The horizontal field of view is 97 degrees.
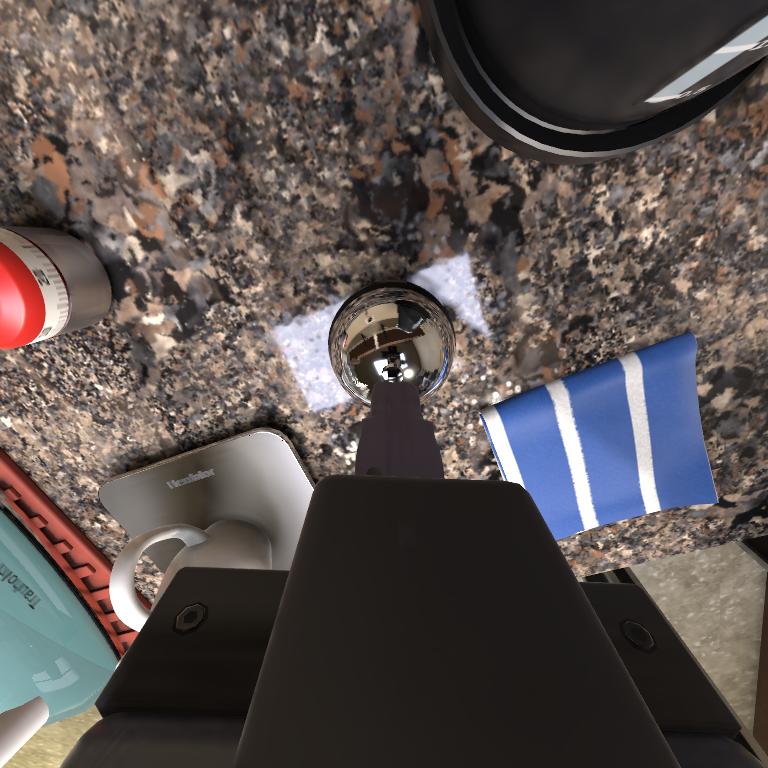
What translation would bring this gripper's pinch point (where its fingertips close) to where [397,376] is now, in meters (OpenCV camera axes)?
(0.002, -0.011, 0.011)

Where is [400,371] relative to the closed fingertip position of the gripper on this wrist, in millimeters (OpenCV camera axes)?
(4, -13, 11)

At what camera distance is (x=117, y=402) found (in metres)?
0.258

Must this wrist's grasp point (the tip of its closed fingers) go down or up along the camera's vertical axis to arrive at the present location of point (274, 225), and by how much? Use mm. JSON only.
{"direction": "up", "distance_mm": 104}

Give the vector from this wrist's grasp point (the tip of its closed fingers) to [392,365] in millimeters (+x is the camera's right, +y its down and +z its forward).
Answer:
(-1, -16, 11)

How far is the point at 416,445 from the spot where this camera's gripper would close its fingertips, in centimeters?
5.7

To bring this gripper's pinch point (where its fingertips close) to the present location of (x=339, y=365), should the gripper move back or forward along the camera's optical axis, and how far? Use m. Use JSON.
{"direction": "forward", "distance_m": 0.034}

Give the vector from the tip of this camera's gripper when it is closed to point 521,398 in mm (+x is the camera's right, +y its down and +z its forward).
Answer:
(94, 4, 77)

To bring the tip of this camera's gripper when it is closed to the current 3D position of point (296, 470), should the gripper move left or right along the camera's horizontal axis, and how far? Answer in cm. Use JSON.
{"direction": "left", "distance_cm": 7.2}

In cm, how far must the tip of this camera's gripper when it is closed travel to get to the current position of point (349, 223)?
11.4

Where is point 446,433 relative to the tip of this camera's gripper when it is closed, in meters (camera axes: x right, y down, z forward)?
(0.043, 0.032, 0.096)

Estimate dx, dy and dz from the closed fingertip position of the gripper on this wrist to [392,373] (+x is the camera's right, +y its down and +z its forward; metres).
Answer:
(-0.001, -0.012, 0.010)

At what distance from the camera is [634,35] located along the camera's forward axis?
108mm

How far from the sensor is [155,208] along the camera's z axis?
8.09 inches

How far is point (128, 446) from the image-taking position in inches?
10.77

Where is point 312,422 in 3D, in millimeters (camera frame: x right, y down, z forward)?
(-55, 30, 263)

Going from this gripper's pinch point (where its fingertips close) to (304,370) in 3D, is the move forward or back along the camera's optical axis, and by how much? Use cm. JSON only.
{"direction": "forward", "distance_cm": 7.7}
